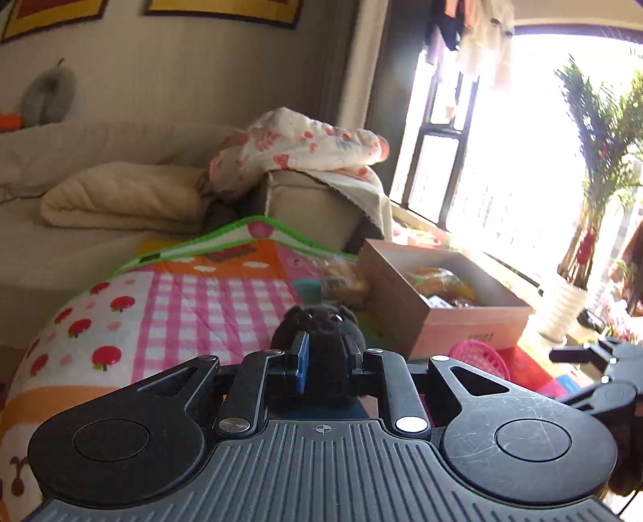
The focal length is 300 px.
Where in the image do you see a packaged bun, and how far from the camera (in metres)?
(345,281), 0.376 metres

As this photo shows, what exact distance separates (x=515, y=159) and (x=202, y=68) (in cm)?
235.4

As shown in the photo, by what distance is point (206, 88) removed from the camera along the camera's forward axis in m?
1.030

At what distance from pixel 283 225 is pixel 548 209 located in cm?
223.0

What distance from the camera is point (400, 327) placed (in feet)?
1.063

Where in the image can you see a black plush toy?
(321, 341)

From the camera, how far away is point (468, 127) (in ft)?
7.731

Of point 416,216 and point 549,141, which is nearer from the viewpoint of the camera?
point 549,141

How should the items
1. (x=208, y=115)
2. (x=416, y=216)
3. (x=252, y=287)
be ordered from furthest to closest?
1. (x=416, y=216)
2. (x=208, y=115)
3. (x=252, y=287)

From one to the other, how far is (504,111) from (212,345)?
2811mm

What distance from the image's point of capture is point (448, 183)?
2667mm

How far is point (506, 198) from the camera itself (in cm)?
215.6

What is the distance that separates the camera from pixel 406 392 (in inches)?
2.91

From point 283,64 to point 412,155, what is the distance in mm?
2426

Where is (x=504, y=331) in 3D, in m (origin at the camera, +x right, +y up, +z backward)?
(0.236, -0.086, -0.331)

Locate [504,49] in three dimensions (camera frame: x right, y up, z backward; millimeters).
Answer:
(1314, 1560, -1443)

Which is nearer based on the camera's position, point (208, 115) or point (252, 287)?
point (252, 287)

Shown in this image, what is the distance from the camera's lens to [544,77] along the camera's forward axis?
4.751 ft

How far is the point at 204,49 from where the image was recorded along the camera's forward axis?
947 millimetres
